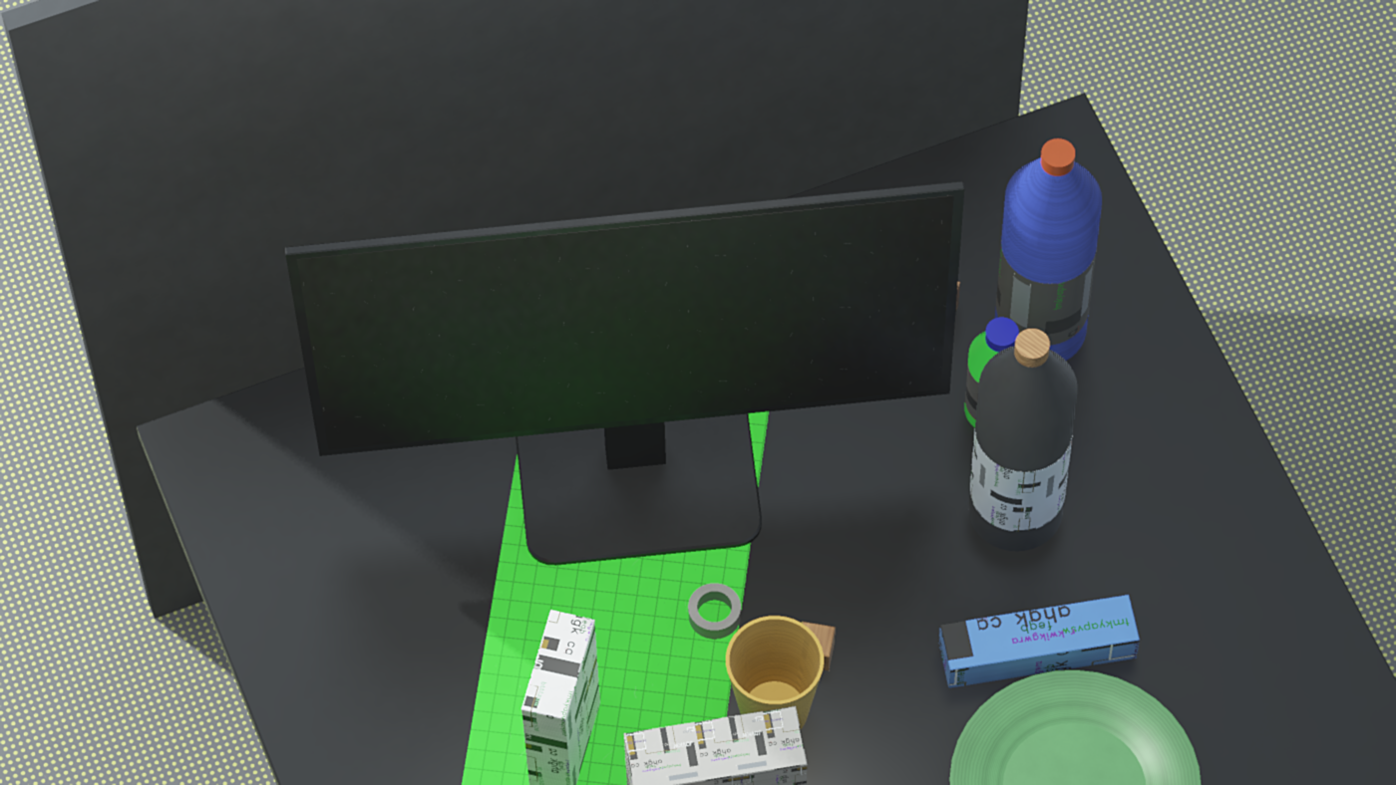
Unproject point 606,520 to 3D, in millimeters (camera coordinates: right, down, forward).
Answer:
(-85, 119, 4406)

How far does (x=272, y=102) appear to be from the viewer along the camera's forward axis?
438.8cm

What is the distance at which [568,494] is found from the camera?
4.420 meters

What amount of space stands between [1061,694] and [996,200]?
536 millimetres

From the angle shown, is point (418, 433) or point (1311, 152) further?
point (1311, 152)

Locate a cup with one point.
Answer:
(775, 665)

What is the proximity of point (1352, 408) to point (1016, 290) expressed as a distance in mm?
962

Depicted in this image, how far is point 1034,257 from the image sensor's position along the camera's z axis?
432.6 cm

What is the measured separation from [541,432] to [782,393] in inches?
8.77

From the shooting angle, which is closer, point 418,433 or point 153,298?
point 418,433

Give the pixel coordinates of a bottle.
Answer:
[1022, 444]

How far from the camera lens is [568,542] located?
14.419 feet

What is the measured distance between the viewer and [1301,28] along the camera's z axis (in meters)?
5.494

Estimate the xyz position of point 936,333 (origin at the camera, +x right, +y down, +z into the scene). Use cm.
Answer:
(21.4, -5.3, 425.3)

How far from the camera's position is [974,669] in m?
4.307

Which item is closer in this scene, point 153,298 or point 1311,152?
point 153,298

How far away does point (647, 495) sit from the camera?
14.495ft

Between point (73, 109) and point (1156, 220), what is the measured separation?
1541 millimetres

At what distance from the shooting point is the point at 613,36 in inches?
177.96
